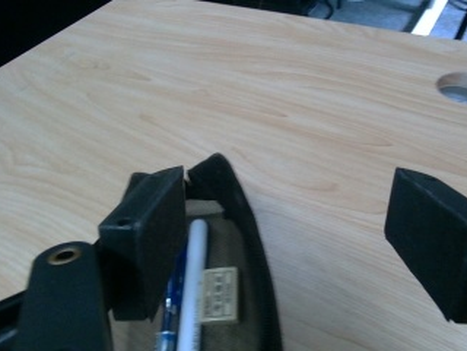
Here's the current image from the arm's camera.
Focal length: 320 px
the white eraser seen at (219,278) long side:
3.5 centimetres
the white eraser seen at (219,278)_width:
2.3 centimetres
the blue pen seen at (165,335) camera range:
18.9 centimetres
